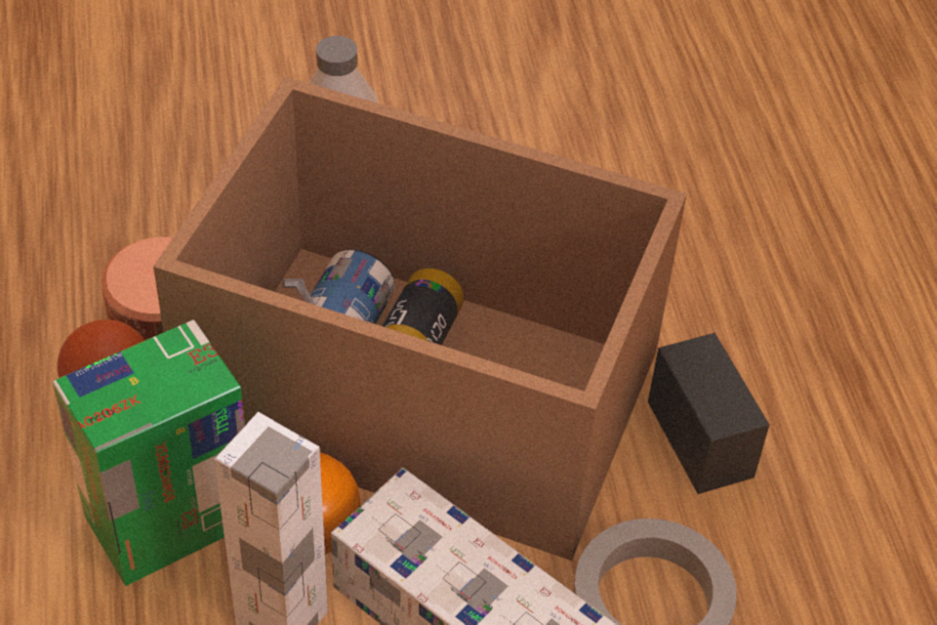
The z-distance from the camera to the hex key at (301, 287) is 1.2m.
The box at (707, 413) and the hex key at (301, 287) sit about 0.3m from each other.
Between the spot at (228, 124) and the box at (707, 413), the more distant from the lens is the spot at (228, 124).
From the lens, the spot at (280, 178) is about 1.2m away.
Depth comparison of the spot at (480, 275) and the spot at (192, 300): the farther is the spot at (480, 275).
